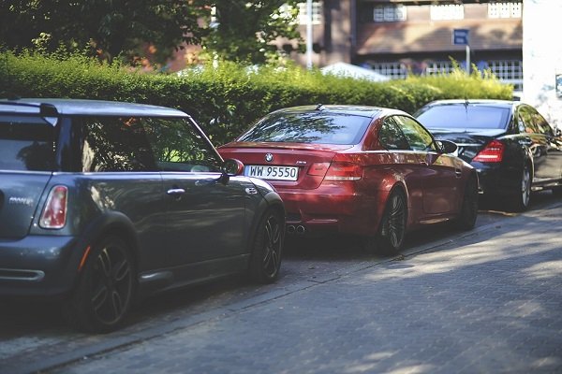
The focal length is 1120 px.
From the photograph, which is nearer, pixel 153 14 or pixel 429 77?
pixel 153 14

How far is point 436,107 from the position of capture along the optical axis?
17.0 metres

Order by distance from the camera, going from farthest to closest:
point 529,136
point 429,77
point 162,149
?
point 429,77 > point 529,136 > point 162,149

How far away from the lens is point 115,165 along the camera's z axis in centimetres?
734

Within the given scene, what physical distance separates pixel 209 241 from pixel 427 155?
15.0 ft

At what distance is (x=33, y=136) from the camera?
7.04 metres

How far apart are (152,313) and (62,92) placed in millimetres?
5110

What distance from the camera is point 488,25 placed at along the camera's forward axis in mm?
52844

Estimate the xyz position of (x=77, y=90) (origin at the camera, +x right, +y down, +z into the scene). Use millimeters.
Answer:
(-2288, -1089, 12625)

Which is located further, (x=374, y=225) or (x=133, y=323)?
(x=374, y=225)

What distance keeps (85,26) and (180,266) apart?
40.7 ft

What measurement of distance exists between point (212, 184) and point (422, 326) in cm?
196

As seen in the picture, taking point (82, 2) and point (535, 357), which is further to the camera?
point (82, 2)

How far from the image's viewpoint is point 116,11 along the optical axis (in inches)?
749

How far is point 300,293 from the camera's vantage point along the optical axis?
29.2 ft

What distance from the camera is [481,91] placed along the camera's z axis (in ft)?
90.8

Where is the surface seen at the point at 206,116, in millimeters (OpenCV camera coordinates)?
(-976, -927, 14734)

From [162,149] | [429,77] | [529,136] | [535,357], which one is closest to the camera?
[535,357]

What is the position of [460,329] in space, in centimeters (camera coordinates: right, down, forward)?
(117, 93, 736)

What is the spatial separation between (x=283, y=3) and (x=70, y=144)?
63.1ft

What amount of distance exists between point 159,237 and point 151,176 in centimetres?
42

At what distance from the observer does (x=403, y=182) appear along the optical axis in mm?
11336

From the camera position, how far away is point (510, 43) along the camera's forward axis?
52125 millimetres
